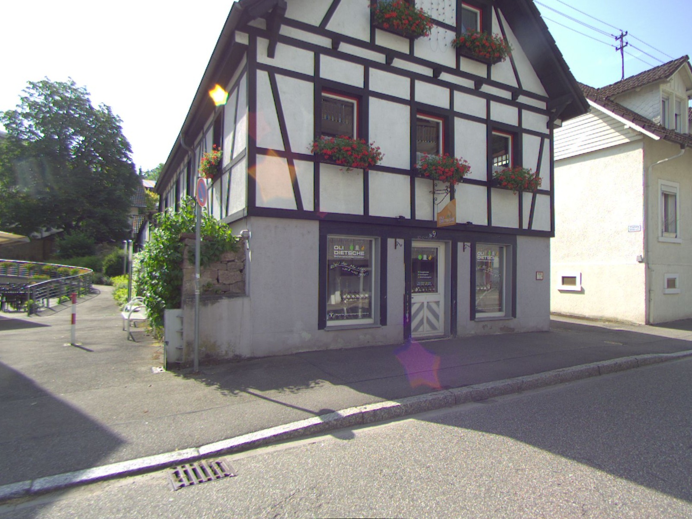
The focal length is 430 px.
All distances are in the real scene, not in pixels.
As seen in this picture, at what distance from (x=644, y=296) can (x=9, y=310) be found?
22.3 meters

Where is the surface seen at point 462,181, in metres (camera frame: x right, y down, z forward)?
(2.57, -1.66, 9.32)

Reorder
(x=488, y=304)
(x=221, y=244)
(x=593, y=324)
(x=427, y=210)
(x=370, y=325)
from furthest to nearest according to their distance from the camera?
(x=593, y=324) → (x=488, y=304) → (x=427, y=210) → (x=370, y=325) → (x=221, y=244)

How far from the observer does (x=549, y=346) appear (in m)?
8.19

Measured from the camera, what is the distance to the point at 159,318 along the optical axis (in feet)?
22.8

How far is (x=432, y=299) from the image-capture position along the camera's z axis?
9193 millimetres

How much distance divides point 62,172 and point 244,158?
37.0 meters

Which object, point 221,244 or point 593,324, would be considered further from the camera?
point 593,324

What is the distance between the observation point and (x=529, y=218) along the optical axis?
33.6 feet

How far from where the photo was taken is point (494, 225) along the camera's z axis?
9710 mm

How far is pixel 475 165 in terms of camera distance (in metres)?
9.52

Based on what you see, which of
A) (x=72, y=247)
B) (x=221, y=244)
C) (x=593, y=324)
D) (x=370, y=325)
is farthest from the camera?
(x=72, y=247)

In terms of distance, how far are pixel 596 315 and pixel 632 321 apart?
1.26 meters

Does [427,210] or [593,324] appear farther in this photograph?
[593,324]

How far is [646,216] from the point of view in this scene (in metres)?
12.2

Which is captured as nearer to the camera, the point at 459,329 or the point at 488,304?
the point at 459,329

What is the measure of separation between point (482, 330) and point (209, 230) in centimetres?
622

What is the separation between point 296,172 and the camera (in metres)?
7.54

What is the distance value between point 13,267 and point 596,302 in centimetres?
3685

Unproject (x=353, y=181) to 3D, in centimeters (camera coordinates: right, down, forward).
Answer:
(15, -142, 811)

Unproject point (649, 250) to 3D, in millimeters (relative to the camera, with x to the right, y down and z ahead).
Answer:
(9061, -251, 12334)

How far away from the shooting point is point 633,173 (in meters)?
12.3

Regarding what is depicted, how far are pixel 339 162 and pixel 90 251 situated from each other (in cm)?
3255
